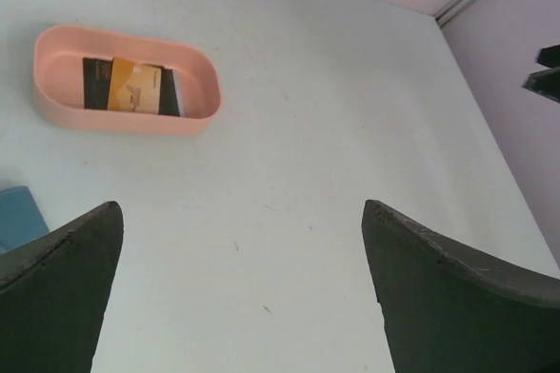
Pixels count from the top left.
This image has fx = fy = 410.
The approach depth from the fingertips to the pink tray at (x=68, y=43) is about 281 mm.
Horizontally, the pink tray at (x=68, y=43) is offset from the gripper to the left.
